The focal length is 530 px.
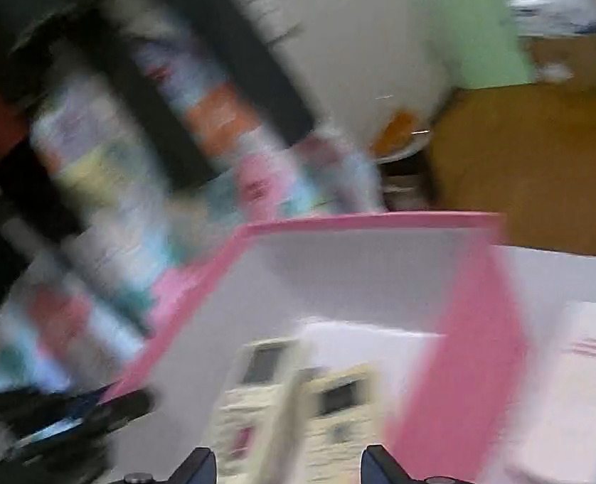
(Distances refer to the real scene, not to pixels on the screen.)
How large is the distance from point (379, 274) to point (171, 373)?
16.1 cm

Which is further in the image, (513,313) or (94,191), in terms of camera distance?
(94,191)

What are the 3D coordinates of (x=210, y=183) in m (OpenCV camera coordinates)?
(-0.184, -0.127, 1.122)

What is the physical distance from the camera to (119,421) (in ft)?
0.979

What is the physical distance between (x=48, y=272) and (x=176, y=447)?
2.114 ft

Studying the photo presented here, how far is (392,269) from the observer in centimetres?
34.7

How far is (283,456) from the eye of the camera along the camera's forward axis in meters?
0.329

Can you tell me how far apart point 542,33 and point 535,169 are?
626 millimetres

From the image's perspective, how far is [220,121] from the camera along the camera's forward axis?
114.2 centimetres

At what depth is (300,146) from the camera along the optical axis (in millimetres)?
1247

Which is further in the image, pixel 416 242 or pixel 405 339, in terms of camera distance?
pixel 405 339

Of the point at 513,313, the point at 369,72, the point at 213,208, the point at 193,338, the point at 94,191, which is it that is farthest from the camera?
the point at 369,72

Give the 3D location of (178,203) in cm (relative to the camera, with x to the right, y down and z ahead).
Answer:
(-23.9, -8.1, 105.0)

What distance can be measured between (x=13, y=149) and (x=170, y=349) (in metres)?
0.508

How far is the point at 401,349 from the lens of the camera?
0.375 m

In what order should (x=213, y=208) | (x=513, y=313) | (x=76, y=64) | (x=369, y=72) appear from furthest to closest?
1. (x=369, y=72)
2. (x=213, y=208)
3. (x=76, y=64)
4. (x=513, y=313)

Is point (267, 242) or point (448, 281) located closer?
point (448, 281)

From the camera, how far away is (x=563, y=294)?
0.335 metres

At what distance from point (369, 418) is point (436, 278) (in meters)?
0.099

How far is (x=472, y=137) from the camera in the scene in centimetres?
201.9

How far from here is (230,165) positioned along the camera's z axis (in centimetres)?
116.5

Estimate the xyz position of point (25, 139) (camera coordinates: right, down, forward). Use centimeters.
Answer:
(-38.8, -16.3, 68.6)

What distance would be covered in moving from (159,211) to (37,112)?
1.013ft
